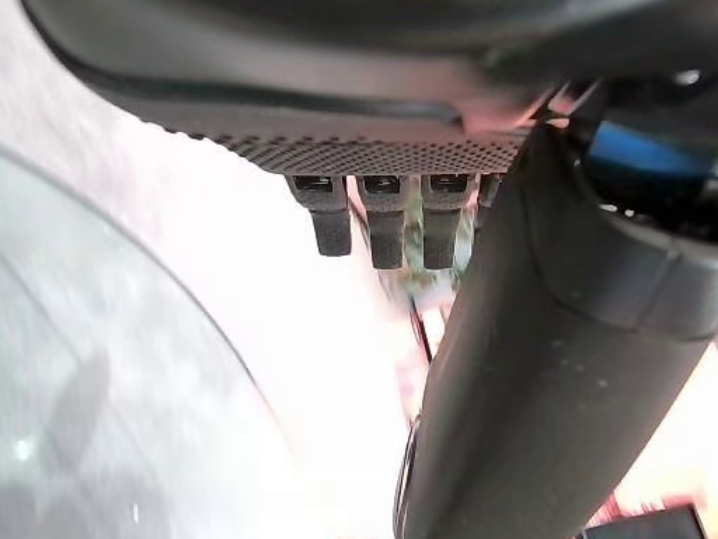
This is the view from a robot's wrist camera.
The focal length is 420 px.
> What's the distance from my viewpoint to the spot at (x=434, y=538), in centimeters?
8.5 cm
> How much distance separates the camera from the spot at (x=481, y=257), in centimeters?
6.4 cm
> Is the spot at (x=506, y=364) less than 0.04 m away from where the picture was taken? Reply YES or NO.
NO
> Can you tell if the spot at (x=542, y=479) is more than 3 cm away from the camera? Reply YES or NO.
YES
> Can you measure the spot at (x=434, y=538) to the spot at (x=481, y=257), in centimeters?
6.3 cm
